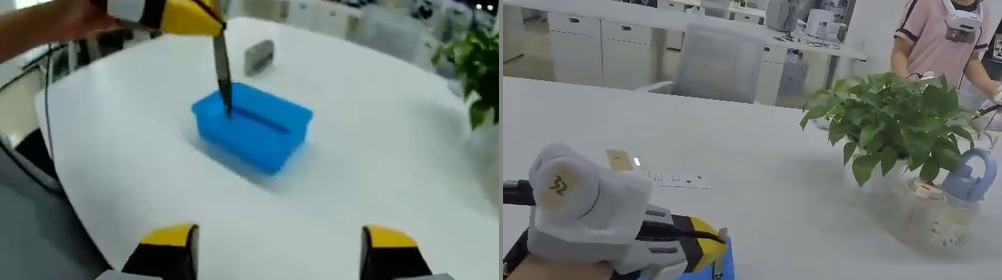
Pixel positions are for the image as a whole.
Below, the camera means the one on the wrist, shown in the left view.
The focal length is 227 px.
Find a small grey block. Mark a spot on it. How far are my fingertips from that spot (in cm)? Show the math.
Where the fingertips would meet: pixel (284, 218), depth ≈ 12.5 cm
Small grey block: pixel (259, 55), depth ≈ 58.3 cm
Forward = object depth - fingertip depth = 58.3 - 12.5 = 45.8 cm
Right of the fingertips ≈ -5.2 cm
Down from the fingertips ≈ -21.9 cm
Total distance = sqrt(forward^2 + right^2 + down^2) = sqrt(45.8^2 + (-5.2)^2 + (-21.9)^2) = 51.0 cm
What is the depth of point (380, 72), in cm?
75.2
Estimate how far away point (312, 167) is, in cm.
34.6
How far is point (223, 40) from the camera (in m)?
0.173
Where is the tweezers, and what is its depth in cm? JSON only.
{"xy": [222, 72], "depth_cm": 18.4}
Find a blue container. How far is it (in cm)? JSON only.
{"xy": [254, 125], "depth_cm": 41.4}
